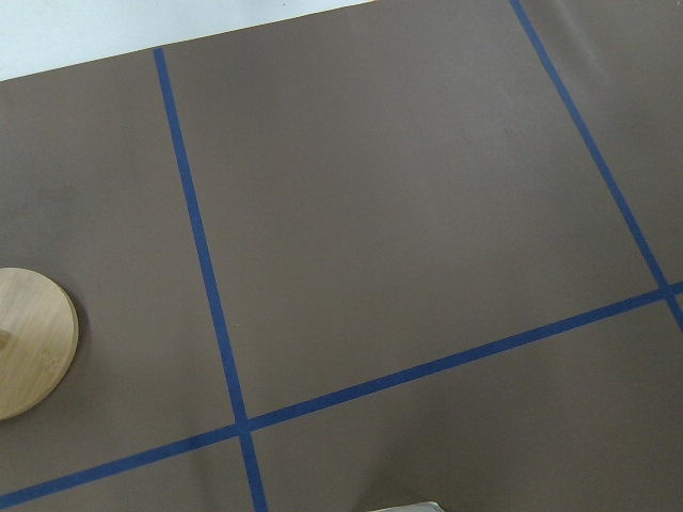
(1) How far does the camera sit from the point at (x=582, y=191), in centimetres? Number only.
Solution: 48.9
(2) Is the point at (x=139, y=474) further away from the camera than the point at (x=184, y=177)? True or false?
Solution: False.
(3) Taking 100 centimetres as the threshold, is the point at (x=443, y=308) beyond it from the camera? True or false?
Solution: False.
